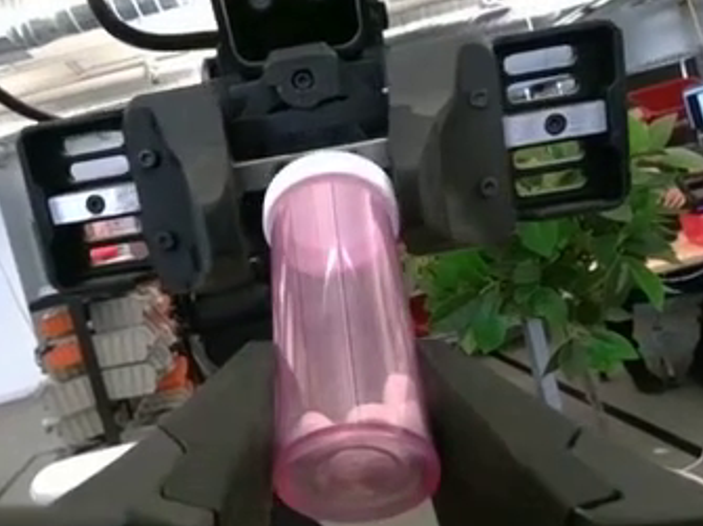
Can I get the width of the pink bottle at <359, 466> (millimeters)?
23 mm
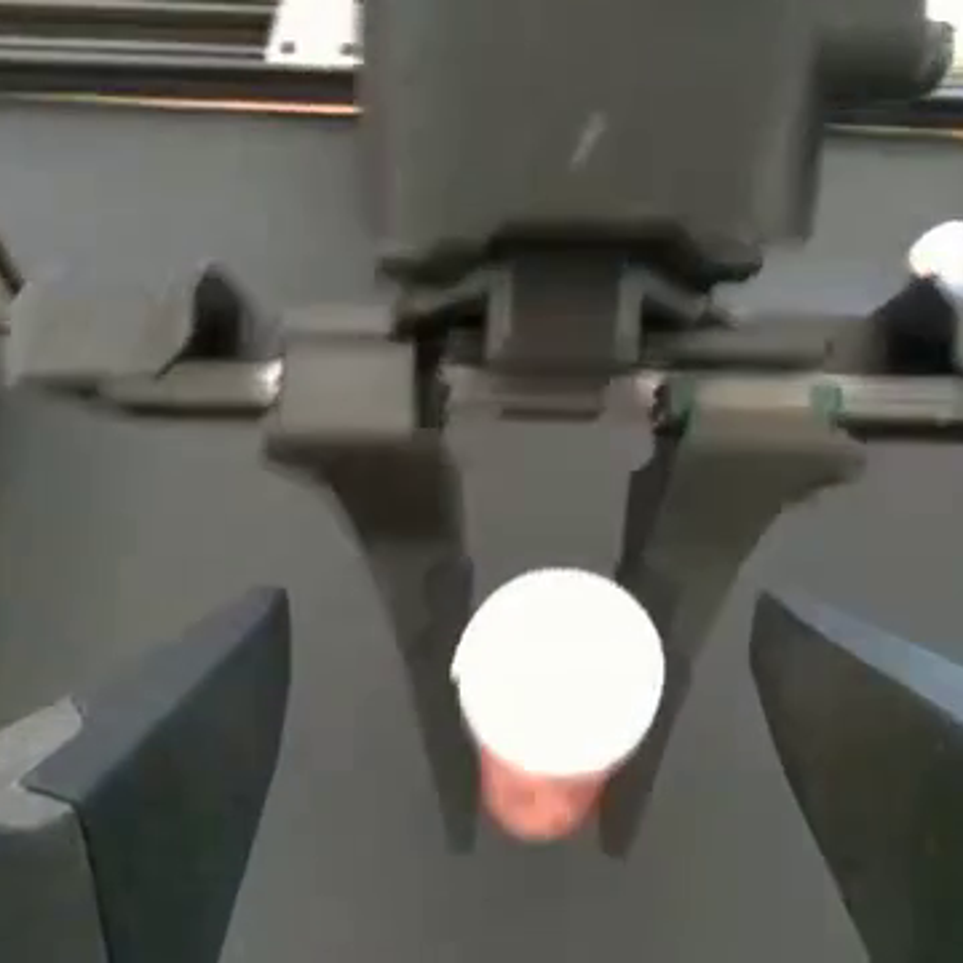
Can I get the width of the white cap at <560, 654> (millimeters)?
27 mm
